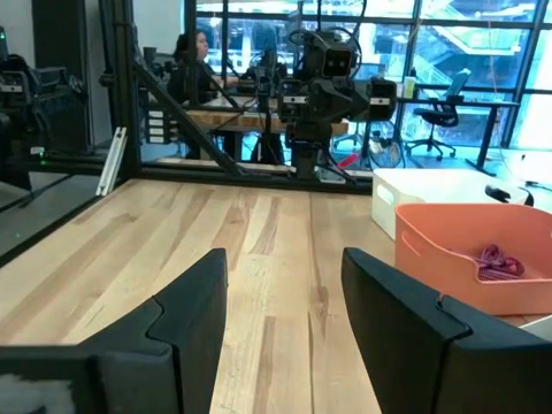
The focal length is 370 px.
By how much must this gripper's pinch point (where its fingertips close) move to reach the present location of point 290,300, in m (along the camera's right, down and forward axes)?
(0.010, 0.083, 0.295)

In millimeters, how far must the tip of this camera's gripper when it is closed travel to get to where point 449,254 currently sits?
300

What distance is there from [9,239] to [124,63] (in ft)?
1.248

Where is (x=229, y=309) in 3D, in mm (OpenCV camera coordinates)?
(-48, 105, 381)

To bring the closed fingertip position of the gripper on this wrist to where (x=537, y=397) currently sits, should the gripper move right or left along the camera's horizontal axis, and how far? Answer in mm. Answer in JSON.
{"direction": "right", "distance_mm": 25}

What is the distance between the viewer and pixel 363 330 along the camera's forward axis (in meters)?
0.092

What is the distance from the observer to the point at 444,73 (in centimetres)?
456.9

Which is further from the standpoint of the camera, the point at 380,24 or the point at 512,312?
the point at 380,24

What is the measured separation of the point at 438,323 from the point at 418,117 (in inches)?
203.10

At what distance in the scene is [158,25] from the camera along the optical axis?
10.790 ft

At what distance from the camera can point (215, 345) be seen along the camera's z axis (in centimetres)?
8.6

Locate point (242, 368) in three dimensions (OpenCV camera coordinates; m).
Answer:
(-0.028, 0.133, 0.307)

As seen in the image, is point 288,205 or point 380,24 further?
point 380,24

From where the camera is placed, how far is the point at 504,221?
506 millimetres

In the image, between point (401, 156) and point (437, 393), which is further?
point (401, 156)

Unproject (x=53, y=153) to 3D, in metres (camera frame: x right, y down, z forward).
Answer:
(-0.507, -0.122, 0.823)

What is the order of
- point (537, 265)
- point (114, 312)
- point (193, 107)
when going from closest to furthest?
1. point (114, 312)
2. point (537, 265)
3. point (193, 107)

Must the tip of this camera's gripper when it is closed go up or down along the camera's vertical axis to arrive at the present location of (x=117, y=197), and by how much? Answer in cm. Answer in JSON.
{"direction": "up", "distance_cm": 3.6}

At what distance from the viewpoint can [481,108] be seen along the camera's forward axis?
4673 millimetres

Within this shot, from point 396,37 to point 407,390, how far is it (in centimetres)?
506.4

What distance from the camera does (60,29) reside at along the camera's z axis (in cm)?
328.7

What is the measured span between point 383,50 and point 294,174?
436.4 centimetres

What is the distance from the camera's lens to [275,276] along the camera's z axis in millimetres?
448

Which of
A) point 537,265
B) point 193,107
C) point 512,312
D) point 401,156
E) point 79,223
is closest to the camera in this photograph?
point 512,312

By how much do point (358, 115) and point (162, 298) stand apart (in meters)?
0.555

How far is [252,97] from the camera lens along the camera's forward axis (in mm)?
1983

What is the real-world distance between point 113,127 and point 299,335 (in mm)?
656
